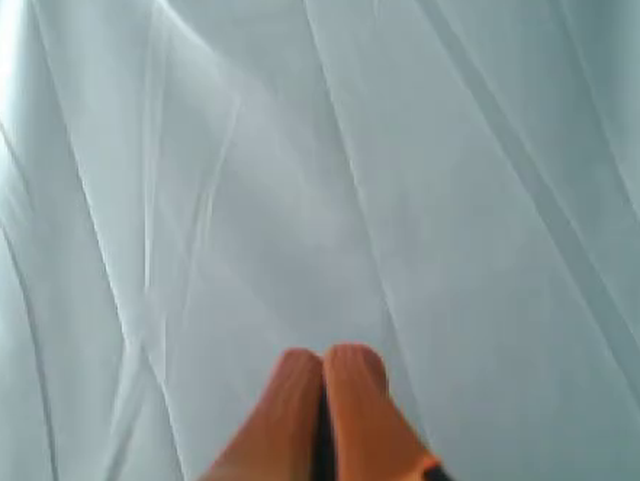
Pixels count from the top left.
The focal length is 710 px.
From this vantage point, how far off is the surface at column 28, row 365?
~0.792 m.
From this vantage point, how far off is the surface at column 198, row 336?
~0.764 m.
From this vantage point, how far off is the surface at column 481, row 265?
~0.724 m.
